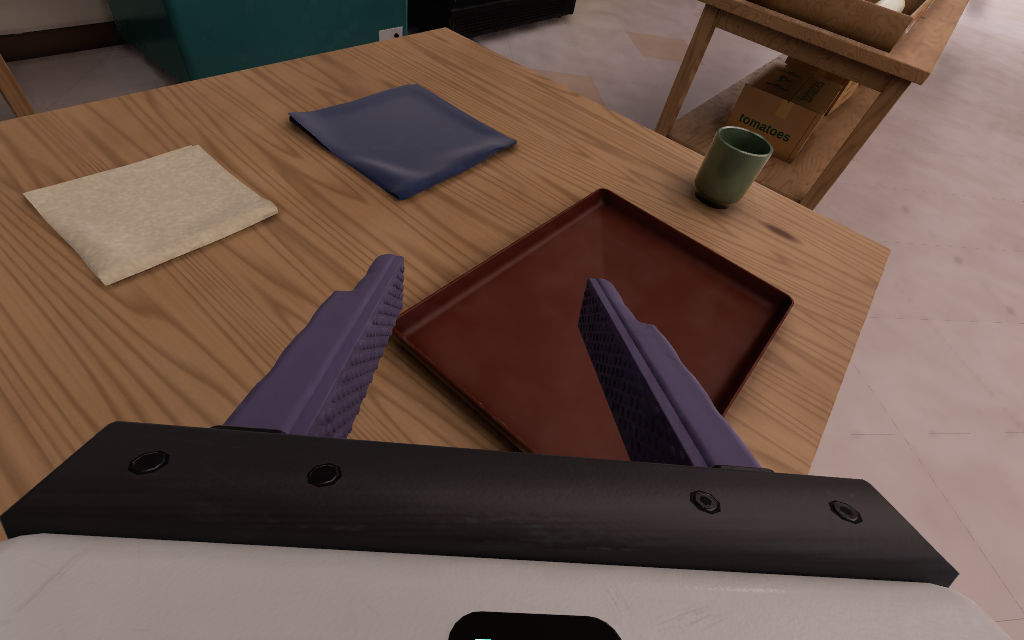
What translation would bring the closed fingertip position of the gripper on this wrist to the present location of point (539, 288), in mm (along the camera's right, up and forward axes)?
(34, 18, 240)

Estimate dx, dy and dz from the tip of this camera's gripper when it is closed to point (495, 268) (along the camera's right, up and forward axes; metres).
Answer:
(-0.008, 0.037, 0.242)

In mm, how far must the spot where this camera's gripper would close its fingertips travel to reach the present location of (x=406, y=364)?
186

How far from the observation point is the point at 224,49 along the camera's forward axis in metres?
1.827

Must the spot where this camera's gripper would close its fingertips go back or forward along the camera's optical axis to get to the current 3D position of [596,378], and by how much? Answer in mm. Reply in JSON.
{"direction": "forward", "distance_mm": 181}

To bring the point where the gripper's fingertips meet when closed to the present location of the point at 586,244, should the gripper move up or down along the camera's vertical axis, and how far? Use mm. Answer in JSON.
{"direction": "up", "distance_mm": 68}

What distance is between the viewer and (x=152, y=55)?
75.52 inches

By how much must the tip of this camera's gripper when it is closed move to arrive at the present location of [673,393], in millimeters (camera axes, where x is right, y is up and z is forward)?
(50, -31, -84)

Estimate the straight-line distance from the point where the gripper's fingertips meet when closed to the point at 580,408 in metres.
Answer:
0.189

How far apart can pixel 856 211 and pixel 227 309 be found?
2.591 metres

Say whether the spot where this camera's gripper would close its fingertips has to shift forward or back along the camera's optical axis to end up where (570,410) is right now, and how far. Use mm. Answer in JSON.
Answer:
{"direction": "forward", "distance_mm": 157}

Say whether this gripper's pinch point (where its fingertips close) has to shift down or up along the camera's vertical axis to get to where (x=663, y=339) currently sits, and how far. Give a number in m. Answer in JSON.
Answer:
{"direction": "down", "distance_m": 0.019}

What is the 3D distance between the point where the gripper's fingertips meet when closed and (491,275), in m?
0.241

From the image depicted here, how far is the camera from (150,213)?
1.414ft

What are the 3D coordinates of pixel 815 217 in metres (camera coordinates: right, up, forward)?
(0.402, 0.136, 0.626)

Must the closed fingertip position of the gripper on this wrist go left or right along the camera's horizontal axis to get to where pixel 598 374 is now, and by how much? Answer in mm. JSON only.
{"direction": "right", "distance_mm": 40}

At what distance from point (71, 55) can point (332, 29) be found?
41.46 inches

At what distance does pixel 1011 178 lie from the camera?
2731 mm

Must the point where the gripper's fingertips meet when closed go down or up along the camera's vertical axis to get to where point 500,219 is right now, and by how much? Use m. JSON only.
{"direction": "up", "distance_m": 0.097}

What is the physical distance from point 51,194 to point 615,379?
539 mm
